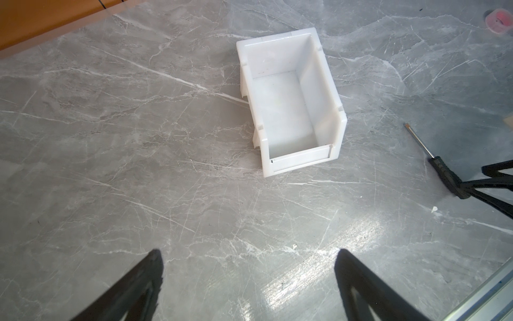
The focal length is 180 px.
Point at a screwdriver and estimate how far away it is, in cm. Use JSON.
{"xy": [451, 181], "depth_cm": 30.3}
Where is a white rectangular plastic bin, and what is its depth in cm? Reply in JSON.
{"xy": [287, 85], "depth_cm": 33.2}
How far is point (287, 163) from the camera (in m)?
0.265
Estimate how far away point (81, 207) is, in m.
0.276
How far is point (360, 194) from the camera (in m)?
0.303
